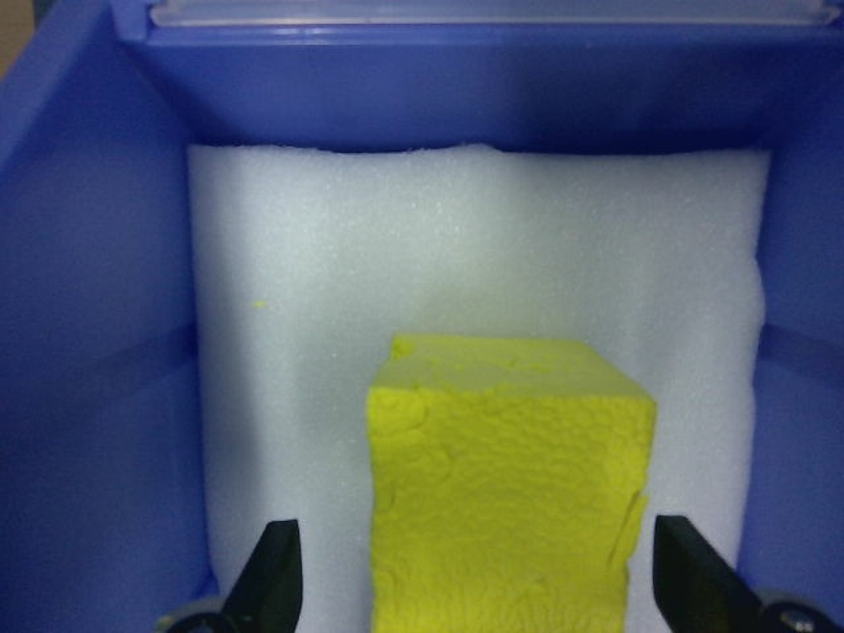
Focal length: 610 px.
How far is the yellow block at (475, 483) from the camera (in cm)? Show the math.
True span ≈ 6.1 cm
Opposite edges: (373, 483), (645, 483)
Apparent span = 645 - 373 = 272 px
Depth = focal length × true span / apparent span = 610 × 6.1 / 272 = 13.7 cm
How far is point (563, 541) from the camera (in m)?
0.14
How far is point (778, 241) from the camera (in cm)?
18.2
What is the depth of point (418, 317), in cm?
19.4
